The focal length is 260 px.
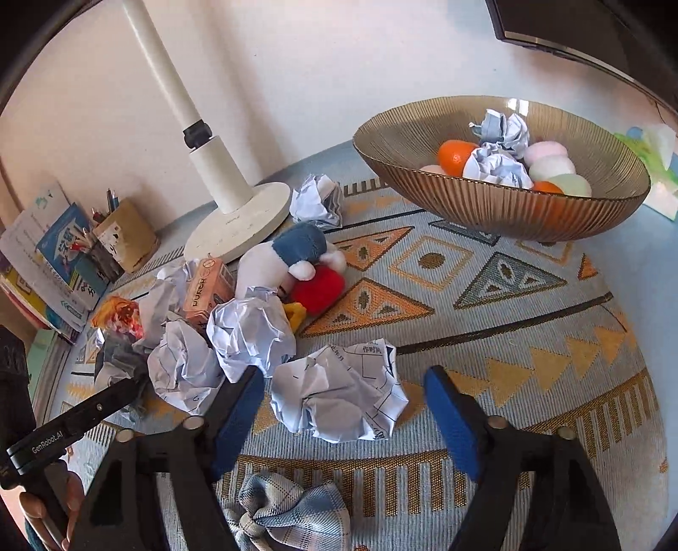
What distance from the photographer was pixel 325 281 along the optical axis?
17.0cm

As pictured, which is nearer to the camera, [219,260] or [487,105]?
[219,260]

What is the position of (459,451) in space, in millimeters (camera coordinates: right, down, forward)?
(39, 50, 70)

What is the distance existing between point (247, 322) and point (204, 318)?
4.9cm

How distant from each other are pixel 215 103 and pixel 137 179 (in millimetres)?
209

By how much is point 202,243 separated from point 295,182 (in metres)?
0.150

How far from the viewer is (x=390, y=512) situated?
88 mm

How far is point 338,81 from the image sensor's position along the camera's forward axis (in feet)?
0.796

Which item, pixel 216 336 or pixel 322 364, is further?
pixel 216 336

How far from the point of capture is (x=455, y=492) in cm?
8.5

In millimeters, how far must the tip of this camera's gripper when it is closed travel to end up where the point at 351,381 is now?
25

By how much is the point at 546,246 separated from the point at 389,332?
0.139 metres

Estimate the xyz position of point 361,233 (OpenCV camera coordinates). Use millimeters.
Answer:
(17, -57, 217)

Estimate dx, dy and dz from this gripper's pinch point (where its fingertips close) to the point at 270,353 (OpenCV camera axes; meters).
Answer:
(-0.038, -0.009, 0.001)

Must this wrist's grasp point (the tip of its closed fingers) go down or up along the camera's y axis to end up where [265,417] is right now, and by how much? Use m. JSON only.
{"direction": "down", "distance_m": 0.032}

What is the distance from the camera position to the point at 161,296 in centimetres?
16.6

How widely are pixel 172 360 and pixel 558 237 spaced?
9.59 inches

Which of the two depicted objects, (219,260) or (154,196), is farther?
(154,196)

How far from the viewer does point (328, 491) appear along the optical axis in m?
0.095

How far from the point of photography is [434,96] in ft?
0.817

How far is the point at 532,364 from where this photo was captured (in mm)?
108

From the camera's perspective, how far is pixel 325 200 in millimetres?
206

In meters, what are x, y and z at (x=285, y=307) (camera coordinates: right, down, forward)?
(-0.037, 0.004, 0.167)

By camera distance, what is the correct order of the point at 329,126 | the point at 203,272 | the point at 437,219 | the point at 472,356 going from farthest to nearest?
1. the point at 329,126
2. the point at 437,219
3. the point at 203,272
4. the point at 472,356

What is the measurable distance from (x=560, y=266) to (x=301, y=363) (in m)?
0.180

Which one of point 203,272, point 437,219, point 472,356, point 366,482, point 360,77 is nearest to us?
point 366,482

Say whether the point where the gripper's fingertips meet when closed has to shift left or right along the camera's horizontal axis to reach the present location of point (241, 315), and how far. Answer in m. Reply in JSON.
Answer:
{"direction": "left", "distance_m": 0.053}
